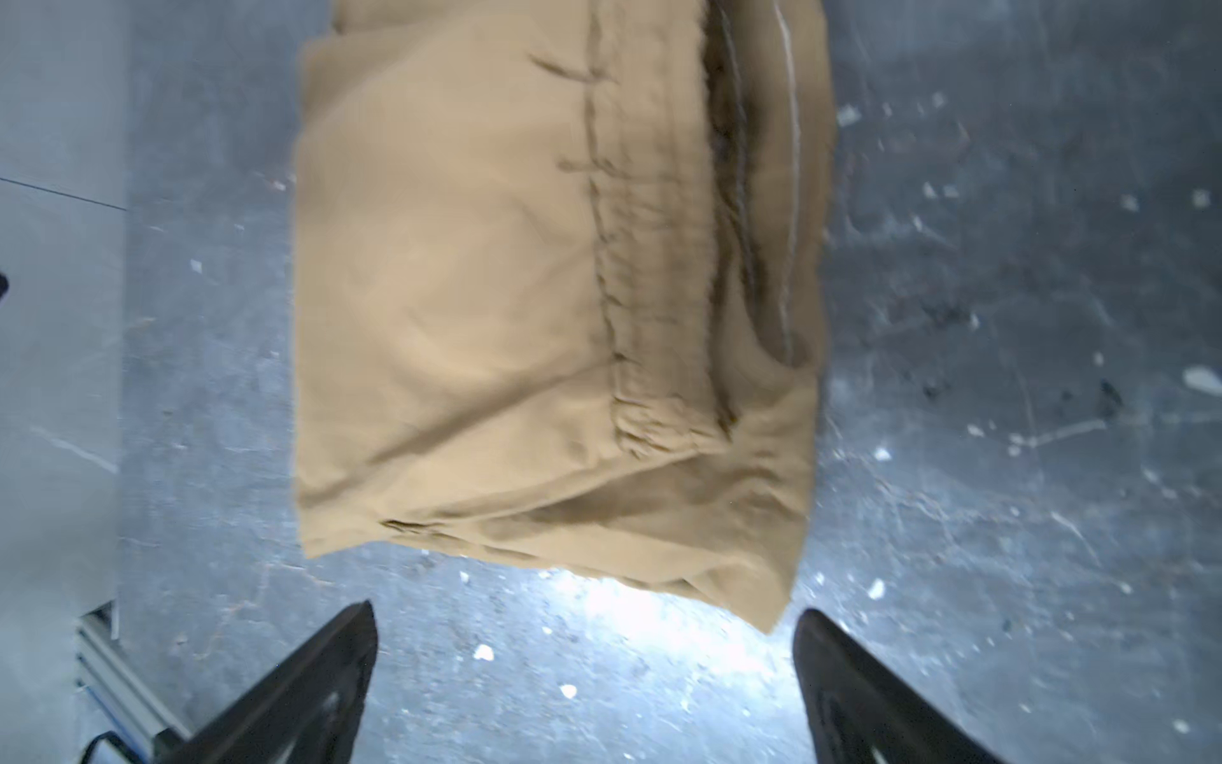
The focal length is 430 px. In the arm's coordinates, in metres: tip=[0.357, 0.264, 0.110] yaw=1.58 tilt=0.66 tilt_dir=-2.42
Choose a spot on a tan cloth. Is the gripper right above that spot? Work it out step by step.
Tan cloth: pixel (557, 361)
Where the gripper would land: (664, 535)
Error right in the picture ≈ -0.040 m
Error up in the picture ≈ 0.058 m
Picture right, in the arm's axes = (cos(yaw), sin(yaw)) = (cos(1.58), sin(1.58)) = (-0.009, 1.000)
Picture up, in the arm's axes = (-sin(yaw), cos(yaw)) = (-1.000, -0.009)
Move = error right × picture right + error up × picture up = -0.040 × (-0.009, 1.000) + 0.058 × (-1.000, -0.009) = (-0.058, -0.041) m
New position = tip + move = (0.357, 0.264) + (-0.058, -0.041) = (0.299, 0.223) m
Distance to move = √((-0.058)² + (-0.041)²) = 0.071 m
Lined up (within 0.02 m)? 0.071 ≥ 0.02, so no
